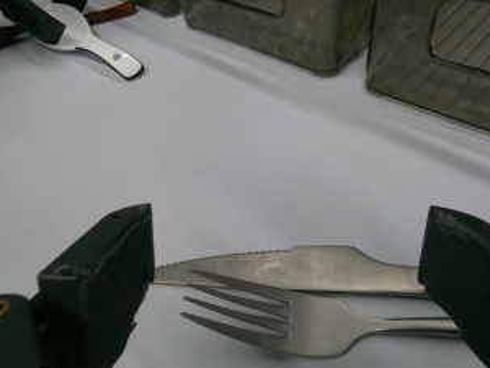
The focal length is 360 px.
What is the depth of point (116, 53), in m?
0.272
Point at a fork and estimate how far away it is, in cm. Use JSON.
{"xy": [319, 327], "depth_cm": 12.9}
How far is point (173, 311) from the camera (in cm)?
14.1
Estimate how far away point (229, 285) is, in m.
0.144
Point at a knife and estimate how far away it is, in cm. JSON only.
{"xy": [311, 267], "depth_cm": 14.4}
